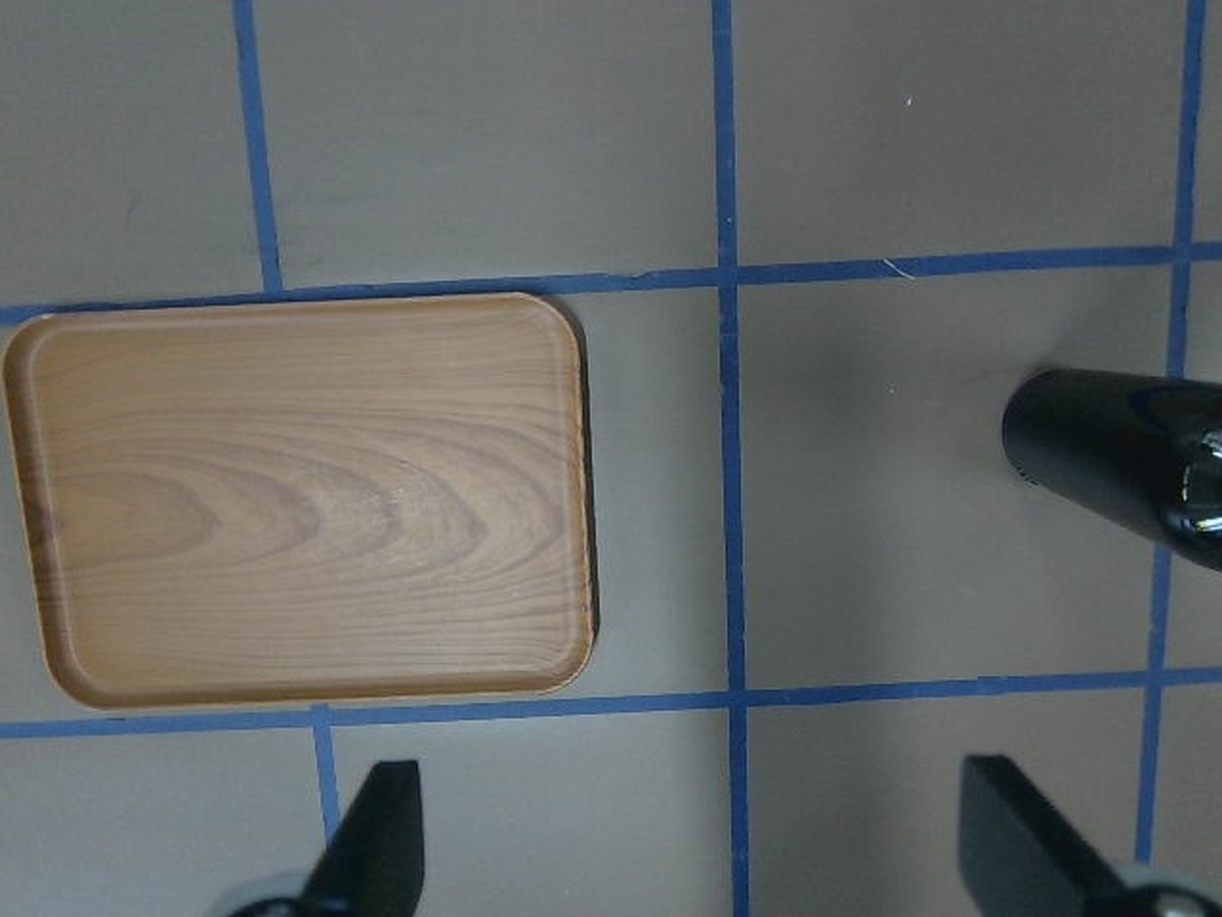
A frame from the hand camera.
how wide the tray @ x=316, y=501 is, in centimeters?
31.2 centimeters

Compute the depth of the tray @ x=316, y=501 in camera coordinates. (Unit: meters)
0.492 meters

